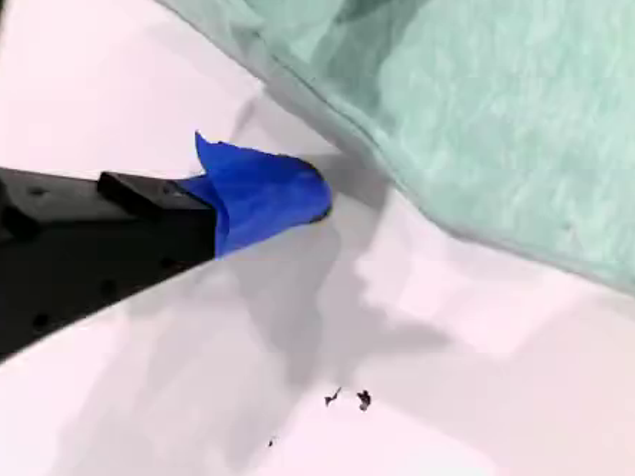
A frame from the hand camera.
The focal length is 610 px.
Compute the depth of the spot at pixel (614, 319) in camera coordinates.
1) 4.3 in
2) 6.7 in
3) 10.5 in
1
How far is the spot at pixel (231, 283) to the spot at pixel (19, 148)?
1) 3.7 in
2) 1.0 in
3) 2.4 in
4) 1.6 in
1
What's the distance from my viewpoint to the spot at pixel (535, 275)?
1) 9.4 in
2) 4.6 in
2
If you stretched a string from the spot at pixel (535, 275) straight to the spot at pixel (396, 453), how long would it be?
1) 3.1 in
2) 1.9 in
2
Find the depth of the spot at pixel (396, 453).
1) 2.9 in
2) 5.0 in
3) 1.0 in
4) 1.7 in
2
